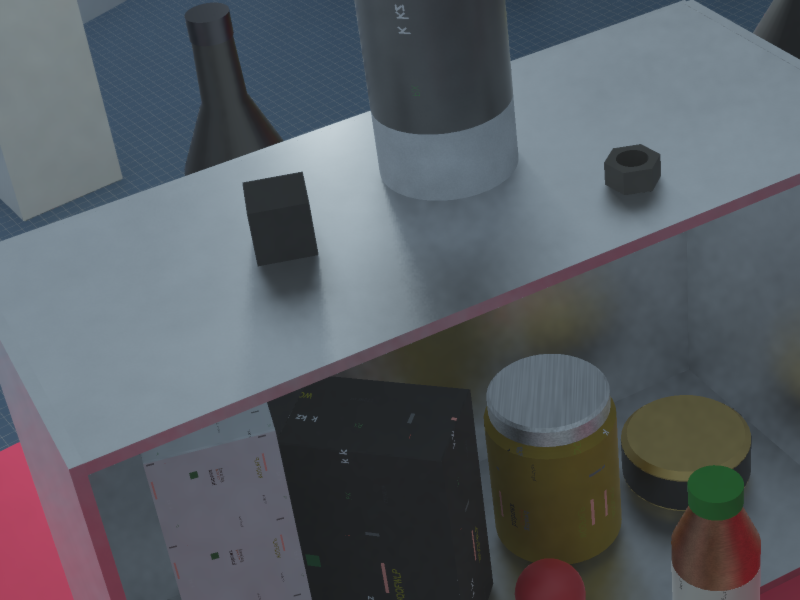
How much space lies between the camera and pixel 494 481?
0.989m

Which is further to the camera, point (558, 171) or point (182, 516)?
point (558, 171)

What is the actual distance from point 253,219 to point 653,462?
14.44 inches

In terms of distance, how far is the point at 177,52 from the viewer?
374.2 centimetres

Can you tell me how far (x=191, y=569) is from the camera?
80.4 centimetres

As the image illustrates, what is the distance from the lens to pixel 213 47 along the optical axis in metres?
1.041

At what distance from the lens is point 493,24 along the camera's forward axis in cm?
78.4

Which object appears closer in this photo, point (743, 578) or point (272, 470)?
point (272, 470)

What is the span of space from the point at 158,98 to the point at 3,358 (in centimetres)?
283.1

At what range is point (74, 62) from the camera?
3100 mm

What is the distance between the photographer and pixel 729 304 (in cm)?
106.0

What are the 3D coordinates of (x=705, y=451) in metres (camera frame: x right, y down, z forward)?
(0.198, 0.098, 1.023)

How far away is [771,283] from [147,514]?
41.9cm

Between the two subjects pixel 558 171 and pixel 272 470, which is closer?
pixel 272 470

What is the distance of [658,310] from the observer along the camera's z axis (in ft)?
3.615

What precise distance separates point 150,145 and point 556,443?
100.86 inches

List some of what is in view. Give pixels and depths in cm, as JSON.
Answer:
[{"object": "cube", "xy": [280, 218], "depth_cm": 78.2}, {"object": "box", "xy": [387, 491], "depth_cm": 88.3}]

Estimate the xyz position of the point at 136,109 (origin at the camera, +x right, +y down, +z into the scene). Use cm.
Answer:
(-59.1, -42.7, 353.1)
